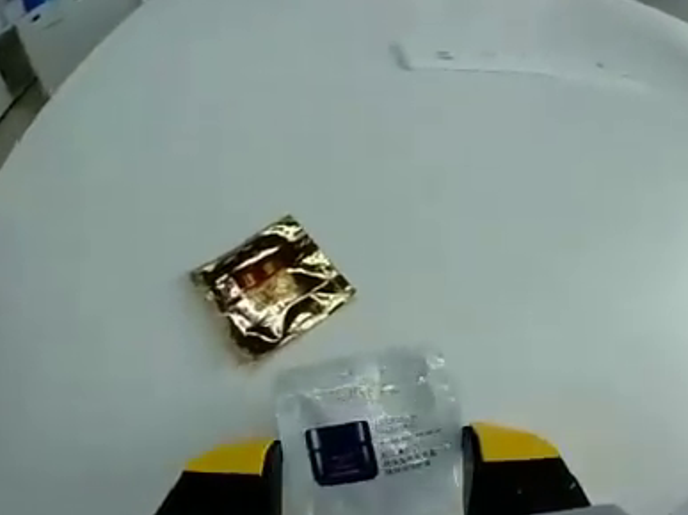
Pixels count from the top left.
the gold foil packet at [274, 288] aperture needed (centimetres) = 5.9
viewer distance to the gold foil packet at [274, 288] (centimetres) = 17.8
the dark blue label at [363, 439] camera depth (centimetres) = 11.1
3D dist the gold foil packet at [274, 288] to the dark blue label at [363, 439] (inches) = 3.6
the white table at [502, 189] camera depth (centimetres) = 21.7
